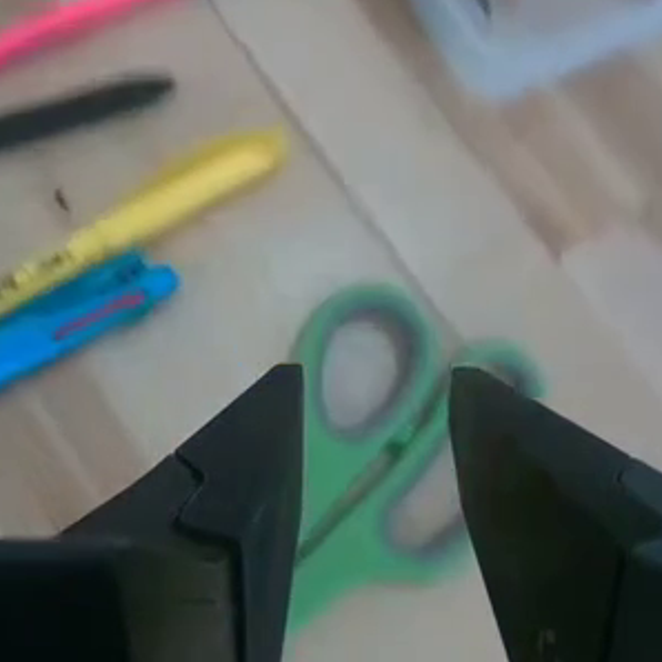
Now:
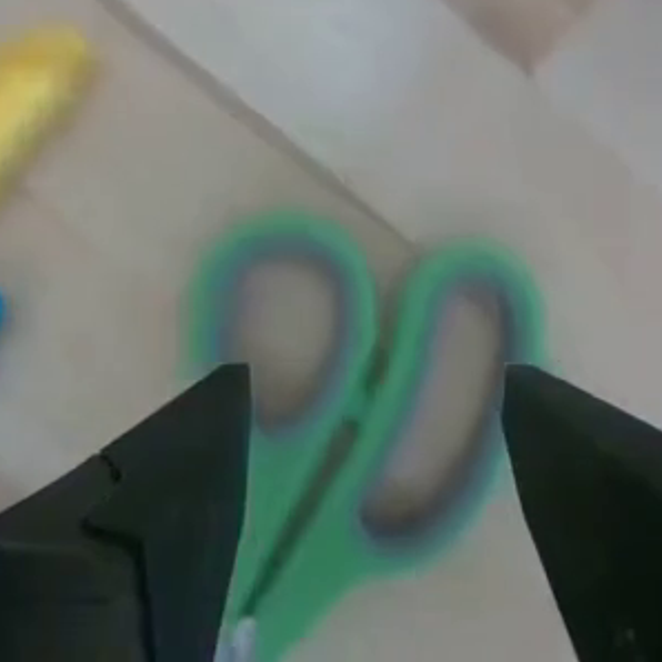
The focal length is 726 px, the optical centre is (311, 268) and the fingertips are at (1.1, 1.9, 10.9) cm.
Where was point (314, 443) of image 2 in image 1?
[365, 455]
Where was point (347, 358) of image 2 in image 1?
[405, 399]
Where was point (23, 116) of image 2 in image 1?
[227, 179]
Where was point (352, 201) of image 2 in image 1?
[425, 298]
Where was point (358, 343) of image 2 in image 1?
[416, 389]
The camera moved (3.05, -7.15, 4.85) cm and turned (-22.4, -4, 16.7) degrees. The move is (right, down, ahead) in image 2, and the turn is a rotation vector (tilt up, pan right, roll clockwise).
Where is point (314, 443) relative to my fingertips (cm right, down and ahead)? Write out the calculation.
In image 1: (365, 455)
Lens distortion: small
Without the rotation = (365, 455) rotated by (22.4, 4, -16.7) degrees = (425, 140)
Shift in y = 140 − 443 = -303 px
Pixels from centre = 140 − 268 = -128 px
Depth = (focal length × move down − pixels from centre × move ahead) ÷ shift = (726 × (-7.15) − (-128) × 4.85) ÷ (-303) = (-5190.9 − (-620.8)) ÷ (-303) = -4570.1 ÷ (-303) = 15.1 cm
Right of the camera = (x − centre x) × depth ÷ focal length = (314 − 311) × 15.1 ÷ 726 = 0.1 cm
Down from the camera = (y − centre y) × depth ÷ focal length = (443 − 268) × 15.1 ÷ 726 = 3.6 cm
From the fingertips = (right, down, depth) − fingertips = (0.1, 3.6, 15.1) − (1.1, 1.9, 10.9) = (-1.0, 1.7, 4.2) cm
Between the fingers? no
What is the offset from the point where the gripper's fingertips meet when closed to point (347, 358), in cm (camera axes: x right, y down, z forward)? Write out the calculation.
In image 1: (405, 399)
Lens distortion: small
Without the rotation = (405, 399) rotated by (22.4, 4, -16.7) degrees = (451, 74)
Shift in y = 74 − 358 = -284 px
Pixels from centre = 74 − 268 = -194 px
Depth = (focal length × move down − pixels from centre × move ahead) ÷ shift = (726 × (-7.15) − (-194) × 4.85) ÷ (-284) = (-5190.9 − (-940.9)) ÷ (-284) = -4250 ÷ (-284) = 15.0 cm
Right of the camera = (x − centre x) × depth ÷ focal length = (347 − 311) × 15.0 ÷ 726 = 0.7 cm
Down from the camera = (y − centre y) × depth ÷ focal length = (358 − 268) × 15.0 ÷ 726 = 1.9 cm
From the fingertips = (right, down, depth) − fingertips = (0.7, 1.9, 15.0) − (1.1, 1.9, 10.9) = (-0.4, 0.0, 4.1) cm
Between the fingers? no
